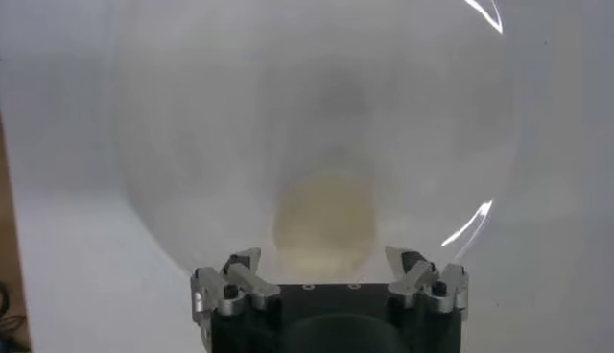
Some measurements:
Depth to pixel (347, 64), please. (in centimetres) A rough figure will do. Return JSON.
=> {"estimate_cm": 25}
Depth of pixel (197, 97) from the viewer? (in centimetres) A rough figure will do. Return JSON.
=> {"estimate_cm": 23}
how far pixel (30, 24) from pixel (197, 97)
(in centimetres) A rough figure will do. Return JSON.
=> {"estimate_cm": 12}
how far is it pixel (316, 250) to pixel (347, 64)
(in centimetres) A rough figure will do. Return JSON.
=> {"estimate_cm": 15}
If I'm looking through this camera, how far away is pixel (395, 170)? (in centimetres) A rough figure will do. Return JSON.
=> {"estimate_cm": 26}
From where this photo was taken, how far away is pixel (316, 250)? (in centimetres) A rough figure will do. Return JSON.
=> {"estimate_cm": 26}
